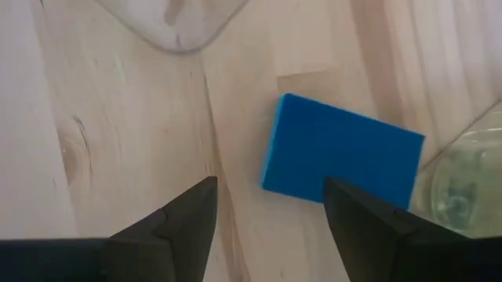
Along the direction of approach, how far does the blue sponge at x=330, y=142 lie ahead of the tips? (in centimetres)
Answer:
roughly 5.9 centimeters
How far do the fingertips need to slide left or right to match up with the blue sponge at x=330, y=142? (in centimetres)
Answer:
right: 4.3 centimeters
